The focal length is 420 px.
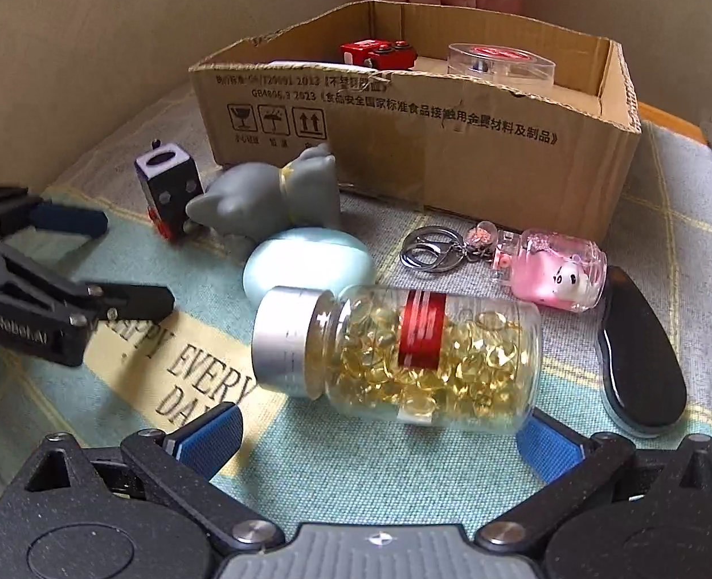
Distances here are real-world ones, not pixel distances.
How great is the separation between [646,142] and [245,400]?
0.370 metres

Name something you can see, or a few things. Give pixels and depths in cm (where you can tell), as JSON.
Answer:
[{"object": "clear round container", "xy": [500, 65]}, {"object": "pink keychain", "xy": [557, 270], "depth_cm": 16.6}, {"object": "red toy car", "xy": [378, 54], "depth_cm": 31.3}]

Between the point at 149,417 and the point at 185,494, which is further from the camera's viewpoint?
the point at 149,417

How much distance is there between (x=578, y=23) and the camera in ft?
3.202

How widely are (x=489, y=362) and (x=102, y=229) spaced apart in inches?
9.91

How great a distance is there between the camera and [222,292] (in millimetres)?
205

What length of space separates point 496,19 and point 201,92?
0.281 metres

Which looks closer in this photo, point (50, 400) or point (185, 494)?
point (185, 494)

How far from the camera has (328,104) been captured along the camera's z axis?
206 millimetres

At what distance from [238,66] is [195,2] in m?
0.312

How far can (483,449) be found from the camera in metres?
0.142

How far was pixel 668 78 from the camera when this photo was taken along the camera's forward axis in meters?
0.918

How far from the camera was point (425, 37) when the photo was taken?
0.375m

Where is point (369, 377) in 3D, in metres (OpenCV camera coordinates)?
(0.004, 0.028, 0.132)

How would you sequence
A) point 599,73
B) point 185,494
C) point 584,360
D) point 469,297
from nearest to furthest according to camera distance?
point 185,494 → point 469,297 → point 584,360 → point 599,73

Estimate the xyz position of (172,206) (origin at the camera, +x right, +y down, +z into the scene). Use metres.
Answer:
(-0.100, -0.046, 0.214)

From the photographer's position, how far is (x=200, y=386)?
169 mm

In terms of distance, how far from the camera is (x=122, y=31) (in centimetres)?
33.6
